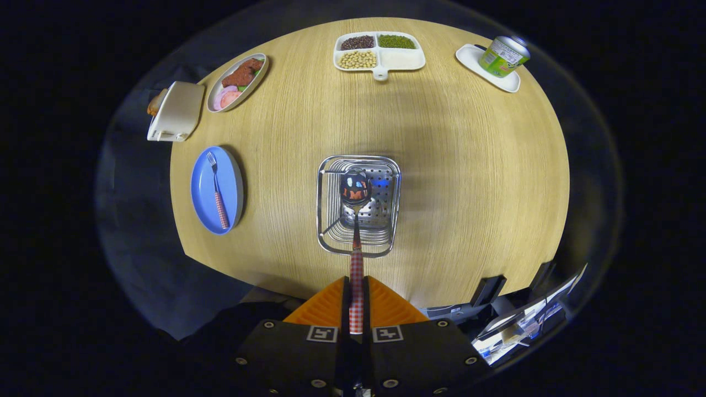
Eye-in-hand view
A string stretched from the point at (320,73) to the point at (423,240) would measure 368 mm.
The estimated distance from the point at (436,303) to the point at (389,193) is 244 mm.
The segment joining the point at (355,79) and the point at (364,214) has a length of 252 mm.
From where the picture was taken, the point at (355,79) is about 222 mm away.
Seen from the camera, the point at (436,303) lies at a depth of 258 mm.
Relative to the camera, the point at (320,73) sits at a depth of 231 mm.
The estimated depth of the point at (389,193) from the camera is 242 mm.
